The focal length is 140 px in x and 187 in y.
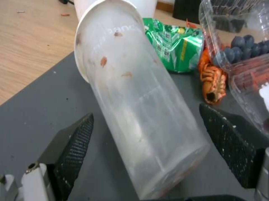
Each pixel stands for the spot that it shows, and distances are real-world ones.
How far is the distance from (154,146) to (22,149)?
0.419ft

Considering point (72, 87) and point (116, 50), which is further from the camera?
point (72, 87)

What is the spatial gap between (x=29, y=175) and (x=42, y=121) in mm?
100

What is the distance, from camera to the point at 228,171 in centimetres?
13.6

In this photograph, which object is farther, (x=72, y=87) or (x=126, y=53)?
(x=72, y=87)

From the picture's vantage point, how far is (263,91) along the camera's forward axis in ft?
0.68

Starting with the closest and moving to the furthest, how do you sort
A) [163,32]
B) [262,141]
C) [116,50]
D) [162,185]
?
[262,141], [162,185], [116,50], [163,32]

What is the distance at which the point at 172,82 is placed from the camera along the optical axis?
0.11 meters

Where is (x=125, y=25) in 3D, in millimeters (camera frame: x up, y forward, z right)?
(55, 130, -8)

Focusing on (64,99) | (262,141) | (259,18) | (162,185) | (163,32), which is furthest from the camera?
(259,18)

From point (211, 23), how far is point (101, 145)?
19.3cm

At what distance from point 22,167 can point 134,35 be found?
0.431 ft

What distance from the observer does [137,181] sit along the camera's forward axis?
91 millimetres

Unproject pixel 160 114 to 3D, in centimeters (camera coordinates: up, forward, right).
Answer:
(-0.6, 8.8, 1.8)

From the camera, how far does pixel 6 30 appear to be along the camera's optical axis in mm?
285

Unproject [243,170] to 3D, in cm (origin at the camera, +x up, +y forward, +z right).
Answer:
(-2.9, 7.6, 6.2)

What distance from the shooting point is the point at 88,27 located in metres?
0.14

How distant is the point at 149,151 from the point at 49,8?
0.47 metres

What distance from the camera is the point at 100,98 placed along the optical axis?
12.0cm

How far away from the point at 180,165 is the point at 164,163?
1.1cm

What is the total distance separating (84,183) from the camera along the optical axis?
0.12m

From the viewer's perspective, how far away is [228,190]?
12.4cm

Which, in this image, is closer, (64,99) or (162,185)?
(162,185)
